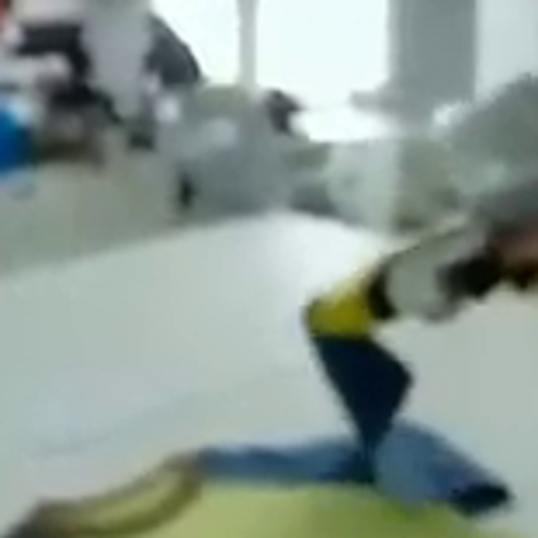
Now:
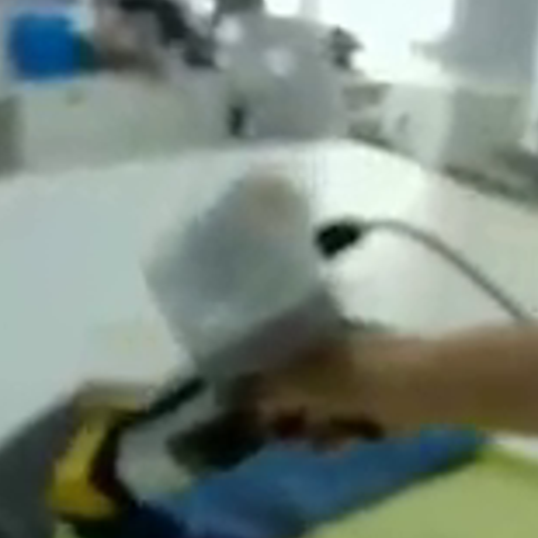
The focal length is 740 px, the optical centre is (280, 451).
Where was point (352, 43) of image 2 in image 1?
[291, 105]
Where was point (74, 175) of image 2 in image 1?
[28, 273]
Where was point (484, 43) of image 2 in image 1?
[420, 89]
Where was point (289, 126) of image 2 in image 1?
[236, 200]
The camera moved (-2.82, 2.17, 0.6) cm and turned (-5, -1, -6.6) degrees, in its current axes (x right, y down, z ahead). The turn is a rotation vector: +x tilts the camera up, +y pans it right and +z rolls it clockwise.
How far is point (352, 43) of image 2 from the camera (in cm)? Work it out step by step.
In image 1: (291, 105)
Lens distortion: too large to triangulate
Estimated depth ≈ 305.3 cm
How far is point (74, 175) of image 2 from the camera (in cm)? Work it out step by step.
In image 1: (28, 273)
Lens distortion: too large to triangulate
Estimated depth ≈ 105.1 cm
